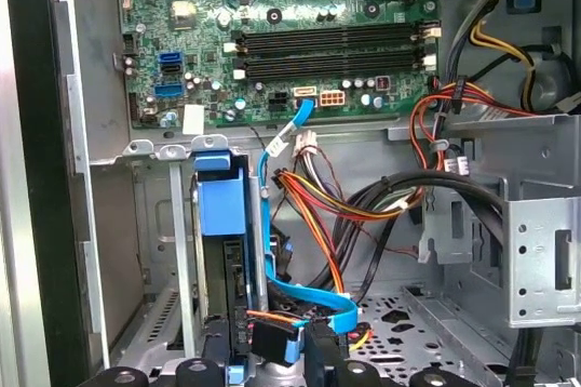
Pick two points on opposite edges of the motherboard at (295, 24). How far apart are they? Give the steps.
True size ≈ 24.6 cm
Endpoints: (121, 24), (437, 24)
Size in pixels = 437 − 121 = 316 px
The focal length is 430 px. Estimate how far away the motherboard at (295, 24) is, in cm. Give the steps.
Depth = focal length × true size / size in pixels = 430 × 24.6 / 316 = 33.5 cm
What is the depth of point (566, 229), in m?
0.20
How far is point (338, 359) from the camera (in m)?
0.12
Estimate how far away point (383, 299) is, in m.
0.35
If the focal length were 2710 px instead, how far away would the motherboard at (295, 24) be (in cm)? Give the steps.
Depth = focal length × true size / size in pixels = 2710 × 24.6 / 316 = 211.0 cm
